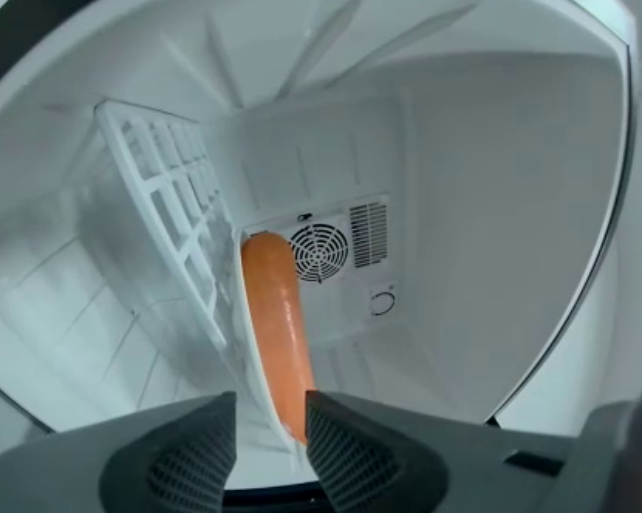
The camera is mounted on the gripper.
The Euclidean distance from the surface at (237, 343) to the surface at (127, 84) measures 14.6 centimeters.
The surface at (76, 244) lies at roughly 17.0 centimeters from the camera.
Between the surface at (127, 84) and the surface at (169, 385), the one lying at greater depth is the surface at (169, 385).
The surface at (381, 99) is at a depth of 23.8 centimeters.
In the real scene, the surface at (381, 99) and the surface at (76, 244) are separated by 37.4 centimeters, point to point.
The distance from the surface at (302, 112) to the surface at (169, 385) is 39.4 centimeters.
